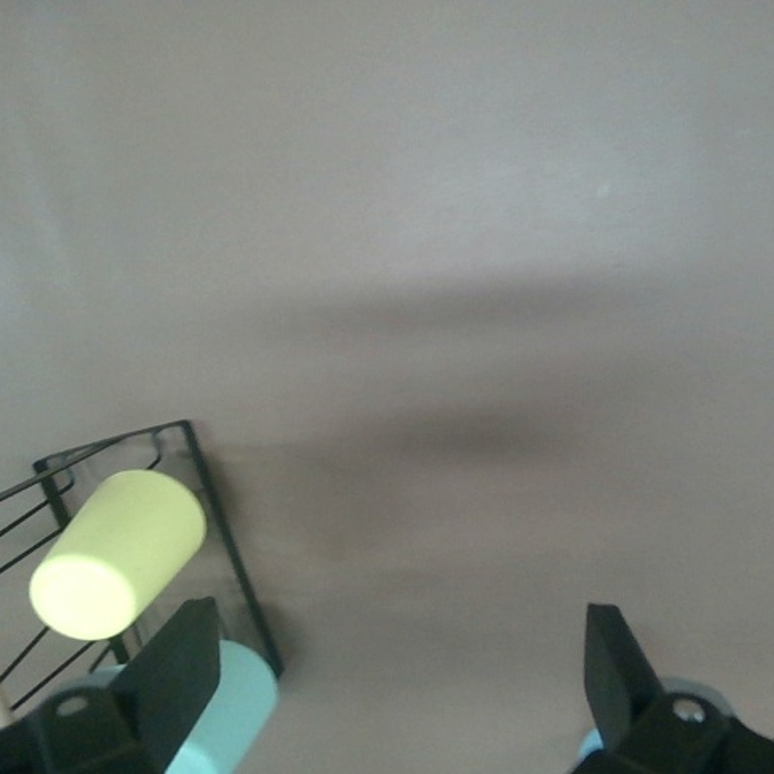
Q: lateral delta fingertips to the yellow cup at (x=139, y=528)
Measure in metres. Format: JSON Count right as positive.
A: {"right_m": -0.172}
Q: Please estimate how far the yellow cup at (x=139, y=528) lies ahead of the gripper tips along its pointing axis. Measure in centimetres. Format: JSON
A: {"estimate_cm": 20.4}
